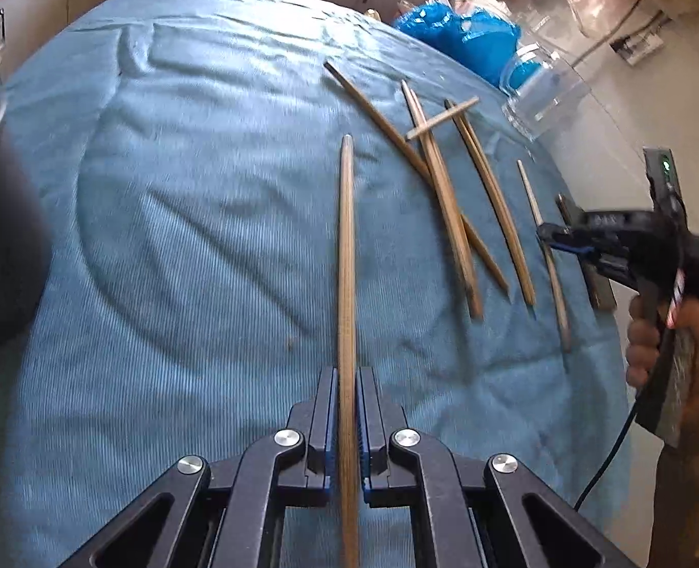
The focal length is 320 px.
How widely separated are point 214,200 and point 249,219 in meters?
0.020

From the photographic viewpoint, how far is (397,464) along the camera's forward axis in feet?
0.231

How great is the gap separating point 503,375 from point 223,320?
0.539 feet

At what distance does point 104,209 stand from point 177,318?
6.6cm

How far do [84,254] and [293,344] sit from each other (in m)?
0.102

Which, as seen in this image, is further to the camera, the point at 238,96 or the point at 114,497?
the point at 238,96

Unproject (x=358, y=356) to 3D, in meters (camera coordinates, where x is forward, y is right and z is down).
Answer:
(0.138, 0.004, 0.033)

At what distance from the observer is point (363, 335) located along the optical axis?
144 mm

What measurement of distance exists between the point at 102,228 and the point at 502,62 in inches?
29.95

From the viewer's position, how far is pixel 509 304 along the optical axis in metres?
0.206

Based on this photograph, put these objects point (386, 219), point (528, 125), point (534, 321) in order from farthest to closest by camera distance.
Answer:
point (528, 125) → point (534, 321) → point (386, 219)

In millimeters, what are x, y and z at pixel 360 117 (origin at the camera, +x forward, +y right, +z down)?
(216, 9, -127)

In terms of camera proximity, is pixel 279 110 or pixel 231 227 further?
pixel 279 110

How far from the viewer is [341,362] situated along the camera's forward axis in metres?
0.128

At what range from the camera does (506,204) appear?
26.6 centimetres

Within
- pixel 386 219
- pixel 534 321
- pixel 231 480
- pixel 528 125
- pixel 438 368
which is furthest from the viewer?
pixel 528 125

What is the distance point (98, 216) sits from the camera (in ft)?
0.350

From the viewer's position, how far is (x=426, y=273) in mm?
178

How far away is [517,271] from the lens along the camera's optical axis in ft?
0.748

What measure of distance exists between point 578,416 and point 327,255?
0.248 metres

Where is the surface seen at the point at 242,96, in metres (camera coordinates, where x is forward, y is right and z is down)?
(0.173, -0.070, -0.125)

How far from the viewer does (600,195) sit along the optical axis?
0.441 meters

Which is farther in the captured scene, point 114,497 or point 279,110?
point 279,110
